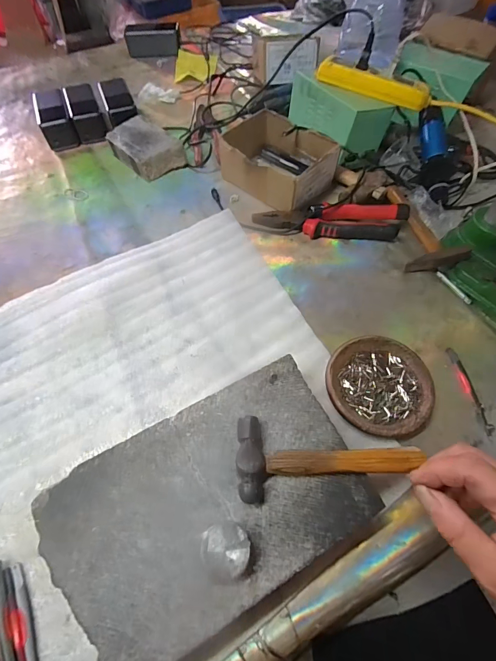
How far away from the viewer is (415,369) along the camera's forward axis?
0.380 meters

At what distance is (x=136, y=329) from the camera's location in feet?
1.356

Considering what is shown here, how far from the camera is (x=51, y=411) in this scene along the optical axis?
361 mm

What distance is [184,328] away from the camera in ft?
1.368

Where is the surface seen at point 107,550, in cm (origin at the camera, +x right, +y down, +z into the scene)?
(-10.4, 16.4, 25.1)

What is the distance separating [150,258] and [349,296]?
0.918ft

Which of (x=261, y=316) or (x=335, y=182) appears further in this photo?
(x=335, y=182)

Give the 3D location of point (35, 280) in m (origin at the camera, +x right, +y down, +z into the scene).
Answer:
(-0.291, -0.069, 0.463)

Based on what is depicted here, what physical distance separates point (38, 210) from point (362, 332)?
0.533 metres

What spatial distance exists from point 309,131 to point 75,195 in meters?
0.398

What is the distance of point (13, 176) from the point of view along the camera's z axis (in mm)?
593

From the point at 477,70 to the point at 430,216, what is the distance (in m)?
0.319

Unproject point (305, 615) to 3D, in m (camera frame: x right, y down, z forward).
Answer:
(0.047, 0.235, 0.278)

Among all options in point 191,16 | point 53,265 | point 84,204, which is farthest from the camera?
point 191,16

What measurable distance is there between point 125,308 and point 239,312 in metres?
0.144

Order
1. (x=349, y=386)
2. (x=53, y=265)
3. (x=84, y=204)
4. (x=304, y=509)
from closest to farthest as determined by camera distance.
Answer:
1. (x=304, y=509)
2. (x=349, y=386)
3. (x=53, y=265)
4. (x=84, y=204)

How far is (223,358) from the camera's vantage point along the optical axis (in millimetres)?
397

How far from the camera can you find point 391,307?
0.437m

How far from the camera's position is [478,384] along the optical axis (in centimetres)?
37.9

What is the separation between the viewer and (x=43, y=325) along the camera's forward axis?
0.412 m

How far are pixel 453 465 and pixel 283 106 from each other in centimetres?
67.7

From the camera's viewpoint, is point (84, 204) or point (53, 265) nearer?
point (53, 265)

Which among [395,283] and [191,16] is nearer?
[395,283]
